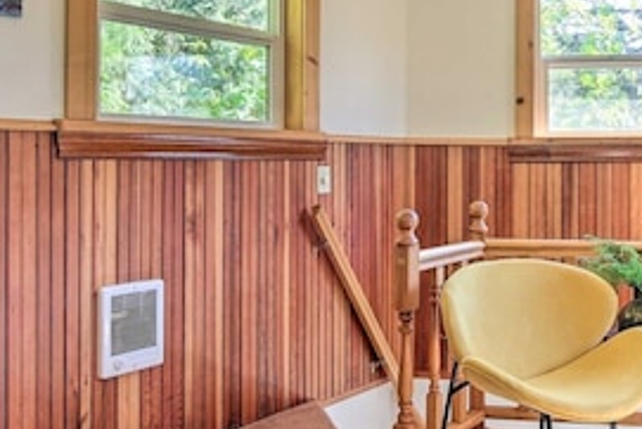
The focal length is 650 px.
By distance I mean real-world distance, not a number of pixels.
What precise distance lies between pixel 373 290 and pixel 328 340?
1.25ft

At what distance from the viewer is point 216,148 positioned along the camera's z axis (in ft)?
8.95

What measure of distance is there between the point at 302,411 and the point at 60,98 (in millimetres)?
1563

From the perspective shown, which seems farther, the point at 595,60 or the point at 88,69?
the point at 595,60

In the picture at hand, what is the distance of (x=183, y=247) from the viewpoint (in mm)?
2703

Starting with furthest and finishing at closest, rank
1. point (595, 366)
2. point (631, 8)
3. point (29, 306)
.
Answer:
1. point (631, 8)
2. point (29, 306)
3. point (595, 366)

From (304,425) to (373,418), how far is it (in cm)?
61

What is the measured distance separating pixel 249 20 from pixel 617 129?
73.4 inches

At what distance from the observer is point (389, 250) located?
11.3 feet

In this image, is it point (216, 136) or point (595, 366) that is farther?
point (216, 136)

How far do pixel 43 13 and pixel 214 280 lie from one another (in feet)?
3.67

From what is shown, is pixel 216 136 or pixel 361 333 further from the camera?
pixel 361 333

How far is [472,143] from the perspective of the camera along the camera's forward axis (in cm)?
332

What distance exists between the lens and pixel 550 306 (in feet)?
7.12

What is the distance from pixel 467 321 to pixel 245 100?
57.8 inches

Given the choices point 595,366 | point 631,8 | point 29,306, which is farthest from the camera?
point 631,8

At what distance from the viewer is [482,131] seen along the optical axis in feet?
10.9

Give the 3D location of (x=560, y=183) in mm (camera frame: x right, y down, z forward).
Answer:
(1229, -153, 3172)

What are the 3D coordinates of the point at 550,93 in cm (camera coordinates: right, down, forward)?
(120, -63, 321)

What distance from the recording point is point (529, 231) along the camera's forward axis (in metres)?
3.26

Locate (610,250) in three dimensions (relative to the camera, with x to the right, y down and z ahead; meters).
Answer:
(1.03, 0.13, 2.18)

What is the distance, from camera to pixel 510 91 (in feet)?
10.6

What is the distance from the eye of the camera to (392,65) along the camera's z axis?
132 inches
